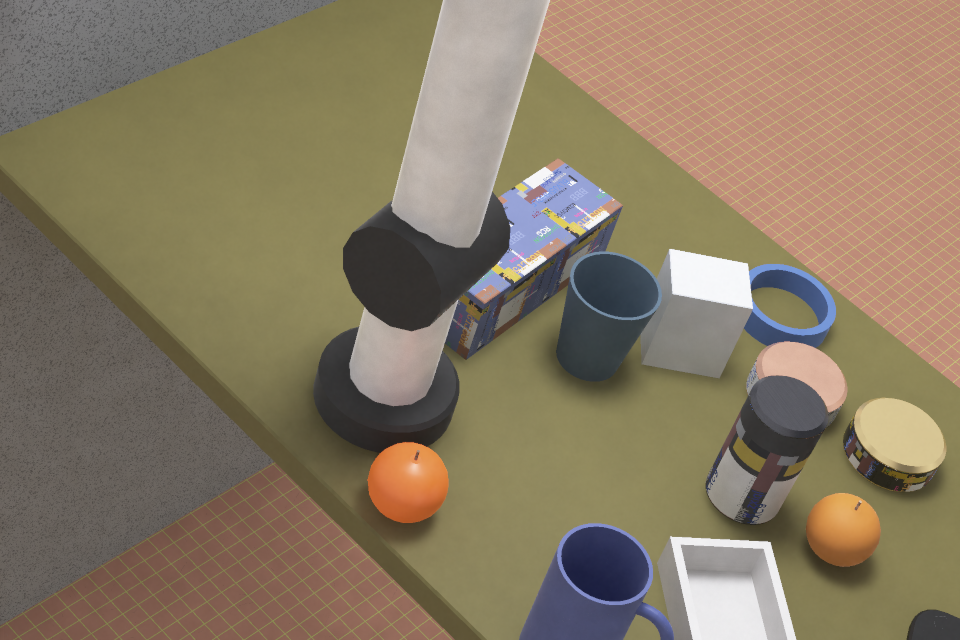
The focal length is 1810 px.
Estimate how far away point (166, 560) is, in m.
2.343
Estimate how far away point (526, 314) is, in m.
1.618
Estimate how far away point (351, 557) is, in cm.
241.4
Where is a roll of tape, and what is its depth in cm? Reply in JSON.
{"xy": [798, 288], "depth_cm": 171.8}
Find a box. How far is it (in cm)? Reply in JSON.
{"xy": [697, 314], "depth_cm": 156.4}
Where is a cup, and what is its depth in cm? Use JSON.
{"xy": [597, 332], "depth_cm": 152.8}
